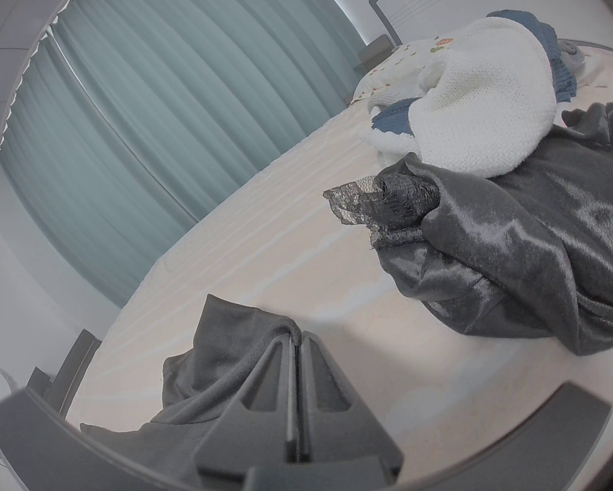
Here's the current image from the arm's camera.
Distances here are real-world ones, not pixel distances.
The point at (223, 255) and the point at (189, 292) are ten centimetres apart.
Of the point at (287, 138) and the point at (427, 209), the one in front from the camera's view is the point at (427, 209).
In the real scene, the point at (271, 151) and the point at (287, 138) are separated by fourteen centimetres, point to point.
